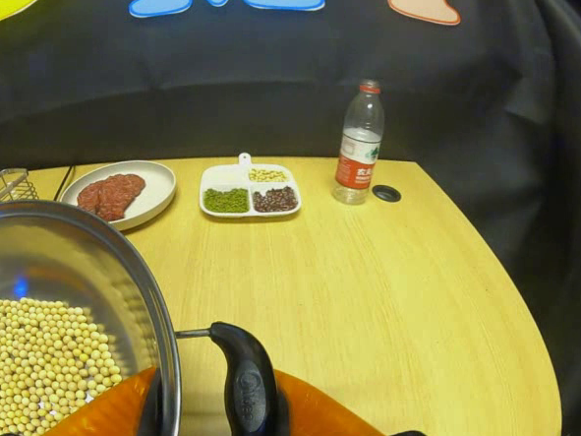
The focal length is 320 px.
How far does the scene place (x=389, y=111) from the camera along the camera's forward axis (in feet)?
2.014

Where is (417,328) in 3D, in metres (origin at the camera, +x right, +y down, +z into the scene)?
(0.155, 0.136, 0.329)

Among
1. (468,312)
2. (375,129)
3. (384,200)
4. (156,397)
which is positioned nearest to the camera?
(156,397)

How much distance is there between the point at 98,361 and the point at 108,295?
1.97 inches

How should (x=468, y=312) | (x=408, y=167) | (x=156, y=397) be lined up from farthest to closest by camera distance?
(x=408, y=167) > (x=468, y=312) > (x=156, y=397)

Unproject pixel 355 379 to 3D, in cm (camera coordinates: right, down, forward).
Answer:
(7.5, 17.5, 27.6)

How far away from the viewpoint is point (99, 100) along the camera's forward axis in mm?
508

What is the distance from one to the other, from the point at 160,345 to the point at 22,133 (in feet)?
2.324

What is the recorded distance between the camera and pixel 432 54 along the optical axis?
20.88 inches

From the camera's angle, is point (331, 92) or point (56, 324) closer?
point (56, 324)

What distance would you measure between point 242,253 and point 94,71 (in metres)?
0.485

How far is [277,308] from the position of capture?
1.142ft

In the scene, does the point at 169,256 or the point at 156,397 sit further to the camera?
the point at 169,256

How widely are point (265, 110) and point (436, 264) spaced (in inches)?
16.98

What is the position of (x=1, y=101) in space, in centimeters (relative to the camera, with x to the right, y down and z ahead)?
(-58.6, -31.5, 42.7)

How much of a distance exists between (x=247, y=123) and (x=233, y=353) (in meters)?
0.563

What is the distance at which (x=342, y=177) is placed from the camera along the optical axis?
515 millimetres

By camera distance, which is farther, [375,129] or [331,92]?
[331,92]

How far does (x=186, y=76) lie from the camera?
1.704ft

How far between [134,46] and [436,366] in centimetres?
71.5

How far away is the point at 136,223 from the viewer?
16.68 inches

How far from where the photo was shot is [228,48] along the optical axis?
0.501 meters

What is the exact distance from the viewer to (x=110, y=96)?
510 mm
